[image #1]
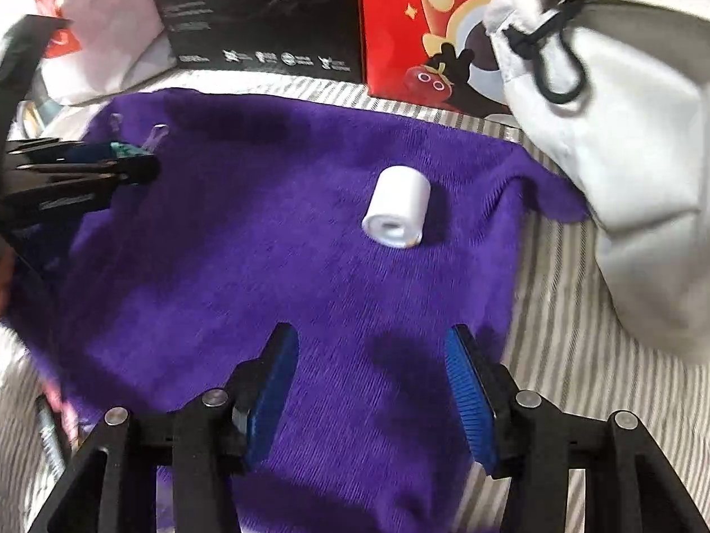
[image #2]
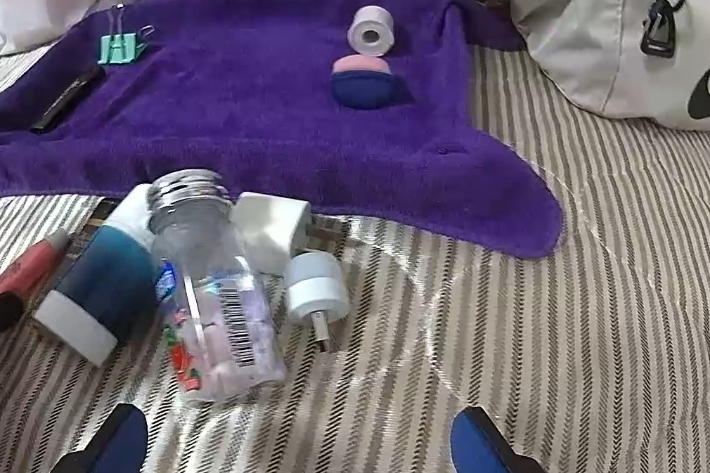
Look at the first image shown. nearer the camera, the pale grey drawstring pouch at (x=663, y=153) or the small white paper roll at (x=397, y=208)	pale grey drawstring pouch
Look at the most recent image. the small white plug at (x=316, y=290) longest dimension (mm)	37
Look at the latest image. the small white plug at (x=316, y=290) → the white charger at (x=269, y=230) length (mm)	34
